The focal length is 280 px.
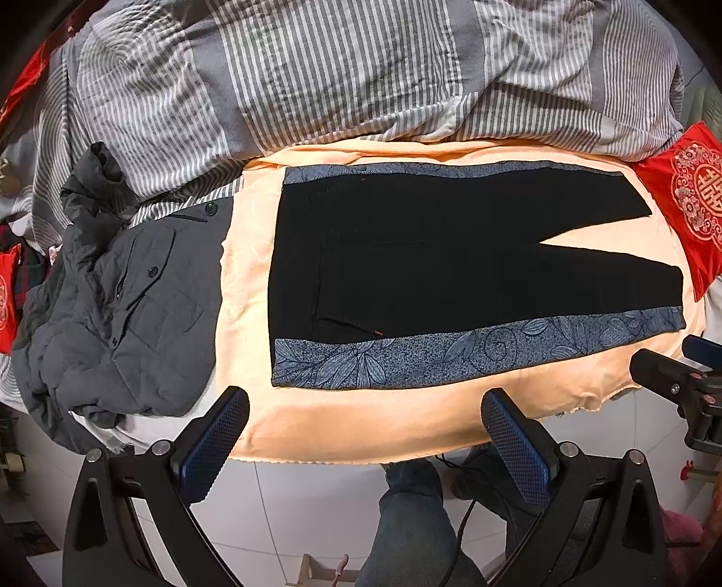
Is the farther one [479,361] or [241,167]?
[241,167]

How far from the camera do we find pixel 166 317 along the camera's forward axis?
36.8 centimetres

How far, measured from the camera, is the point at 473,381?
12.74 inches

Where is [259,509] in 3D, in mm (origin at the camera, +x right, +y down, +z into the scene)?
(-355, 689, 722)

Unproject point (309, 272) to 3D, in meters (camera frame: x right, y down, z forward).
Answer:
(-0.072, -0.045, 0.367)

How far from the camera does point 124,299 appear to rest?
381mm

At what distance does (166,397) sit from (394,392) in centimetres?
33.2

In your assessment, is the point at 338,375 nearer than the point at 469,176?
Yes

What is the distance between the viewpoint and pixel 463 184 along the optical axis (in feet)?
1.380

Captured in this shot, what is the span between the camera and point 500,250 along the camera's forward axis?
0.370 metres

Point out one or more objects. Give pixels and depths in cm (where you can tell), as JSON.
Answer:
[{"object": "striped grey duvet", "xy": [315, 77], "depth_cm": 32.9}, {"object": "grey jacket", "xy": [113, 306]}, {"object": "peach sheet", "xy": [361, 429], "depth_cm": 32.3}, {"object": "red embroidered cushion", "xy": [686, 202]}]

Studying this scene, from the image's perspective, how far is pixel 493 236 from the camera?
37.8 cm

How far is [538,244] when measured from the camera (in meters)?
0.371

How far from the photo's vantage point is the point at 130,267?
404mm

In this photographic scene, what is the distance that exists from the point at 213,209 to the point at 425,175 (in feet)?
1.242

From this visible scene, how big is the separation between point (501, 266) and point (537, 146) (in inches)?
13.72

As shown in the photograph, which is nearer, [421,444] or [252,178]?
[421,444]

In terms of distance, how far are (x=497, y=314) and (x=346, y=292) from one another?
20.0 cm
